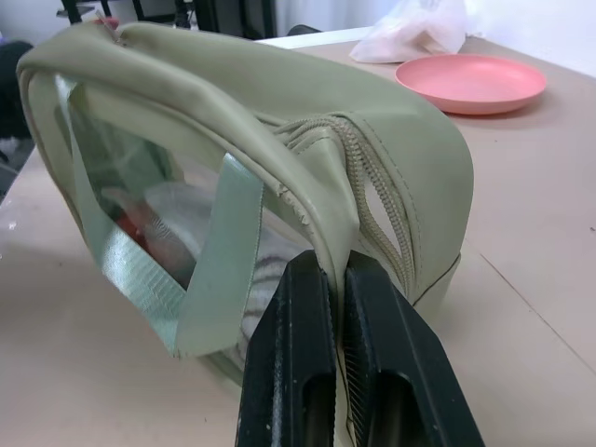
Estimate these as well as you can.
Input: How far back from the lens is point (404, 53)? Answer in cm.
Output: Around 61.9 centimetres.
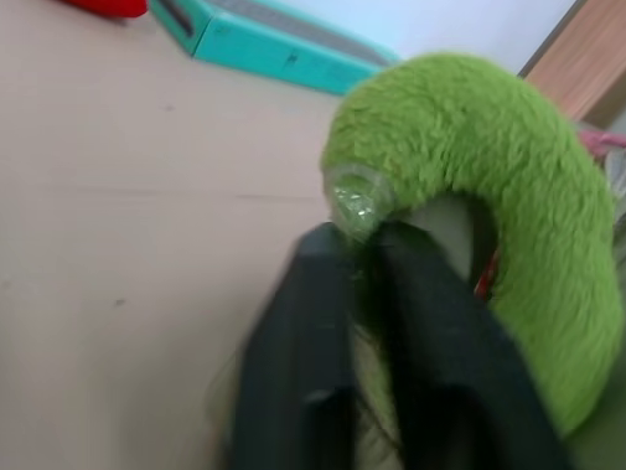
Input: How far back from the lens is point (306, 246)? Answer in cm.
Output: Around 8.3 centimetres.
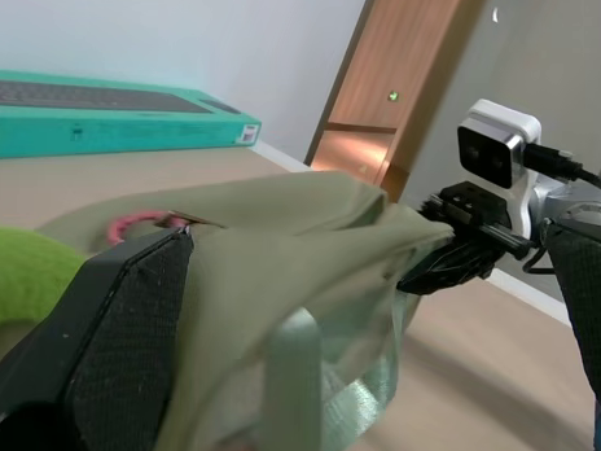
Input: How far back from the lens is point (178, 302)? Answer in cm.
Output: Around 9.3 centimetres.
